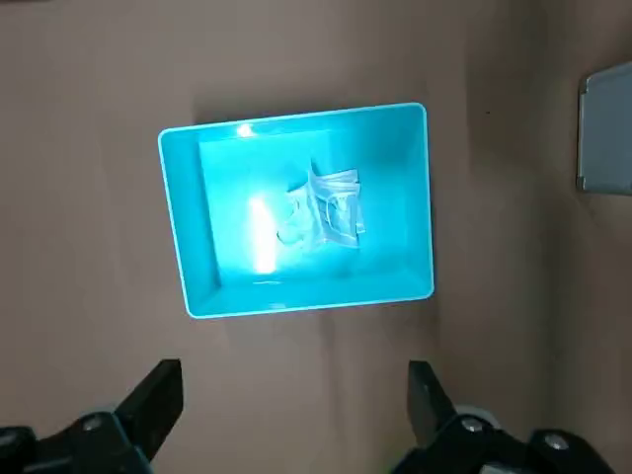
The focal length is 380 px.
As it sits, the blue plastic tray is 0.08 m tall.
